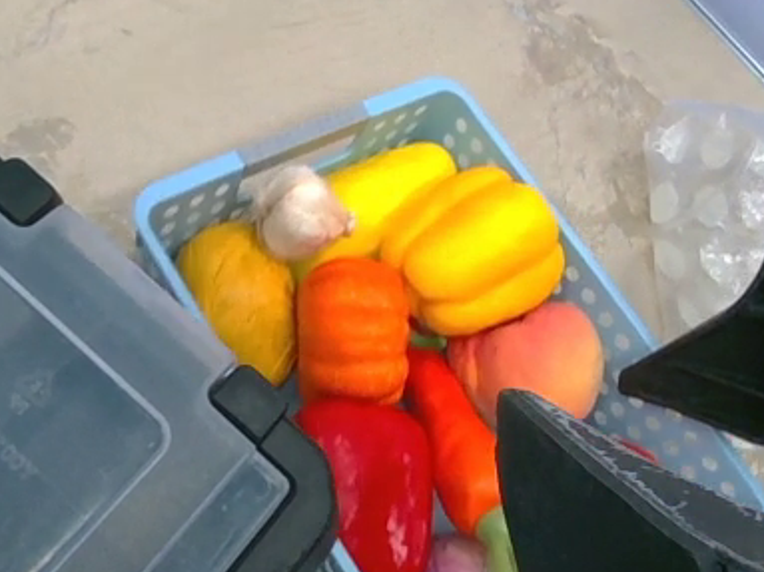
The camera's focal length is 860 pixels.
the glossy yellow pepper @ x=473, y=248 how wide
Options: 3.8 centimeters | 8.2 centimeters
8.2 centimeters
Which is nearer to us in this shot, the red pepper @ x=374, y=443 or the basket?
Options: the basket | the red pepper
the red pepper
